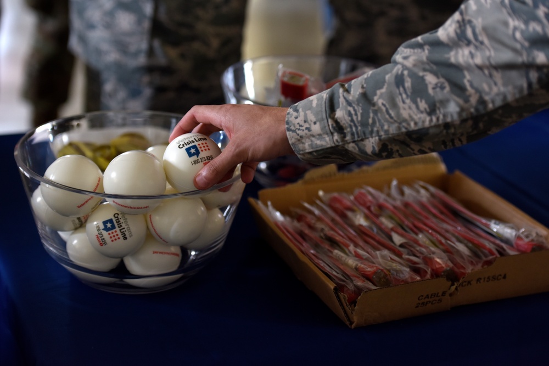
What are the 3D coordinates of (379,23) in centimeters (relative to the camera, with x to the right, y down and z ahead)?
(45, -68, 221)

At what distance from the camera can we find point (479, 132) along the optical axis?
0.78 m

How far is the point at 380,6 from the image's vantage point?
218 centimetres

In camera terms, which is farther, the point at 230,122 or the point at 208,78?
the point at 208,78

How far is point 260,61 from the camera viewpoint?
1.45 m

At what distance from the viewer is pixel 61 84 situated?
2.69 metres

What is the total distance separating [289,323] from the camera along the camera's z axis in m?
0.80

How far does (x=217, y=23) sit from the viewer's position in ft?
6.66

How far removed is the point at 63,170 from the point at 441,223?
2.26 feet

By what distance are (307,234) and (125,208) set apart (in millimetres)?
356

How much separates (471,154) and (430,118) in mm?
735

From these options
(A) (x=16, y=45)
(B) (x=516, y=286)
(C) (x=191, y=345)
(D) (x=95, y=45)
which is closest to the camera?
(C) (x=191, y=345)

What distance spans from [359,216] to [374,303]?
263 mm

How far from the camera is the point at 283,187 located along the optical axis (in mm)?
1071

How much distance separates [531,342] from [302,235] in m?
0.41

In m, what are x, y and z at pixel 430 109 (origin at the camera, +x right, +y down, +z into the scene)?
(0.23, -0.11, 0.75)

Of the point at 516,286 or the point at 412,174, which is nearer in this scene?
the point at 516,286

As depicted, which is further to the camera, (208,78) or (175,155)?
(208,78)

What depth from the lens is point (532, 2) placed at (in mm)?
698

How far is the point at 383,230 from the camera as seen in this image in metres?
0.98

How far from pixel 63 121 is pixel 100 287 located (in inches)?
14.3

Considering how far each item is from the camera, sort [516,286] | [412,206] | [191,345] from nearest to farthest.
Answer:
1. [191,345]
2. [516,286]
3. [412,206]

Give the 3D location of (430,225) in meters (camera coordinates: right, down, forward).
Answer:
(0.30, 0.08, 1.00)
